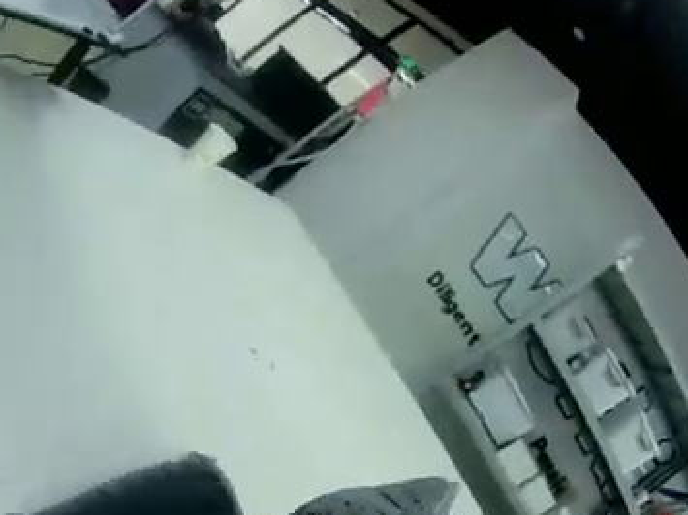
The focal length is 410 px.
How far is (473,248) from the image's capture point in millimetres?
1029

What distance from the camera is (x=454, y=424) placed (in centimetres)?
76.9

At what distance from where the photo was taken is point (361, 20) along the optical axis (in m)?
2.447

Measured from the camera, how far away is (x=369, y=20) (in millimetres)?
2436
